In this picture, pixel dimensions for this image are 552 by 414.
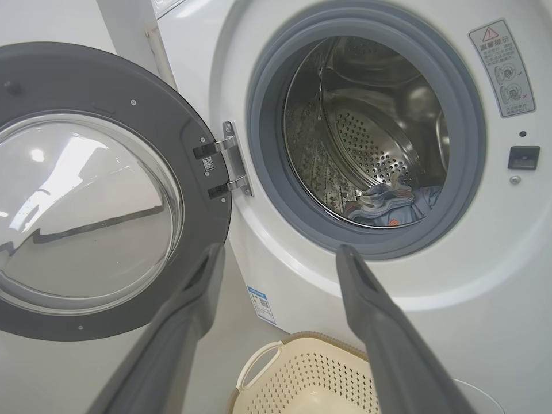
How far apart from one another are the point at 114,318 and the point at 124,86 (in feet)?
1.25

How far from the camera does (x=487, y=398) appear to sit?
372 mm

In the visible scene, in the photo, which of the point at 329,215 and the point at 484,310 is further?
the point at 329,215

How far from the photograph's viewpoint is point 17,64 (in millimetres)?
349

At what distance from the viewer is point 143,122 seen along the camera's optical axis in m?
0.43

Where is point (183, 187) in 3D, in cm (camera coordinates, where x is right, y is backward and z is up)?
(-15.6, -47.5, 3.3)

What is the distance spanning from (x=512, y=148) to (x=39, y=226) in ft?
1.88

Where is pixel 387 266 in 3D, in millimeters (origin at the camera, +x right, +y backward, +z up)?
(167, -415, -89)

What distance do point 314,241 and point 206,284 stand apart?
426 mm

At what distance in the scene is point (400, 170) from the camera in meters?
0.67

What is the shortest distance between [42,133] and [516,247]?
58.5 cm

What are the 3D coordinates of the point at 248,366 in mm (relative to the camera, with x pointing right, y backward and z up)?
(-47, -463, -276)

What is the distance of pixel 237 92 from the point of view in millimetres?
462

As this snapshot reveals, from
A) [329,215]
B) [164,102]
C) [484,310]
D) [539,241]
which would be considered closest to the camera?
[539,241]

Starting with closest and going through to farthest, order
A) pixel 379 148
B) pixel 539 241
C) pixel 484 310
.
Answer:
pixel 539 241 < pixel 484 310 < pixel 379 148

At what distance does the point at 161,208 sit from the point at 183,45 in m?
0.27

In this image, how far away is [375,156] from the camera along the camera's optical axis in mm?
721

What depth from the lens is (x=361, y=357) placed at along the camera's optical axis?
1.486ft

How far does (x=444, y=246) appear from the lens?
34.6 centimetres

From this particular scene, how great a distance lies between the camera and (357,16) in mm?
306

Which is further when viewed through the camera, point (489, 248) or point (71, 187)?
point (71, 187)

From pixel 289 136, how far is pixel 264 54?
17.8cm

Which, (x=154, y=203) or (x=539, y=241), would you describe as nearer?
(x=539, y=241)
